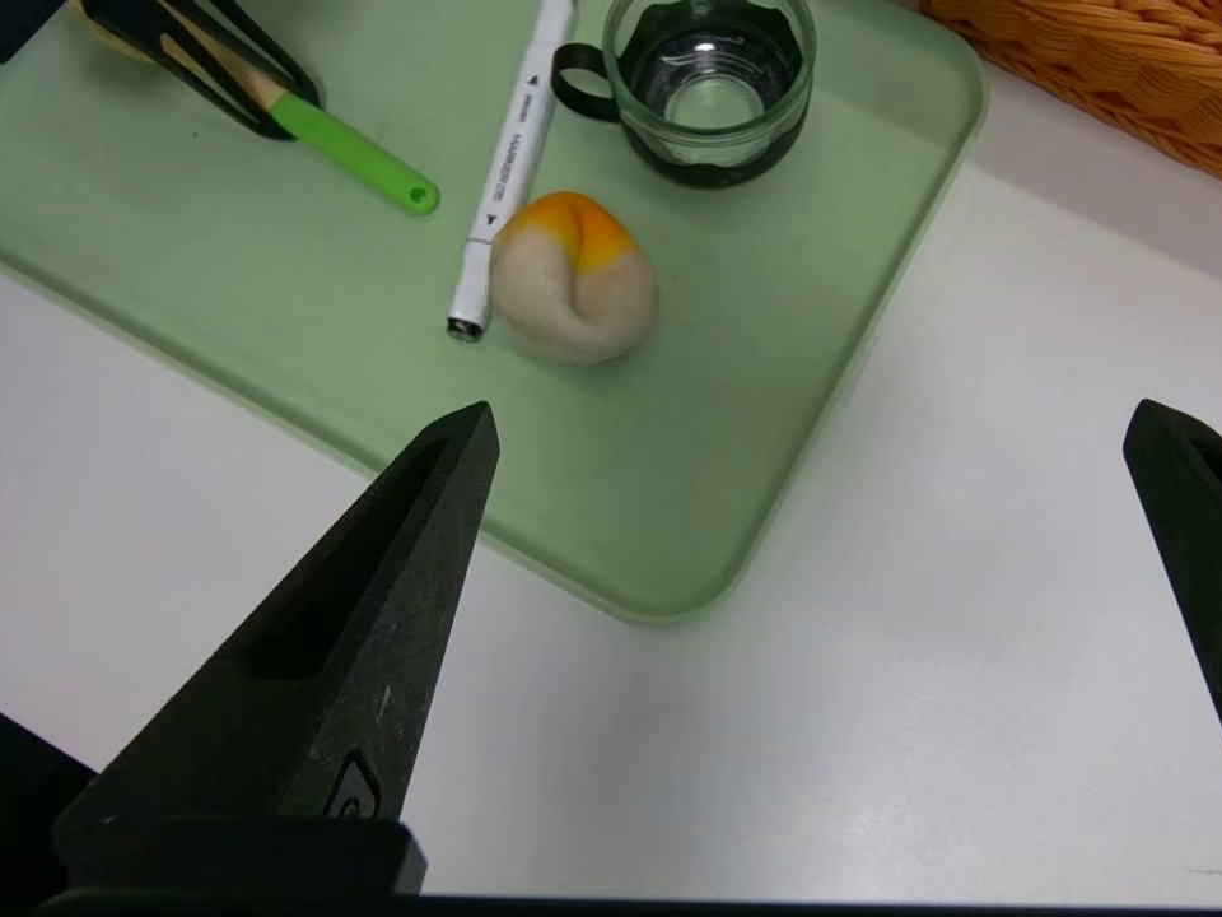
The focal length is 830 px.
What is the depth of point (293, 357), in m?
0.327
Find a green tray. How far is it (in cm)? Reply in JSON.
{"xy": [190, 227], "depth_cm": 33.7}
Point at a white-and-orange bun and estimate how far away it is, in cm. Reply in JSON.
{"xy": [569, 278], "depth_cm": 28.9}
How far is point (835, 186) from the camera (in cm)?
33.7
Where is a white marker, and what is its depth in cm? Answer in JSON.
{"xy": [530, 99], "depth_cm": 33.2}
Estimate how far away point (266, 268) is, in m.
0.333
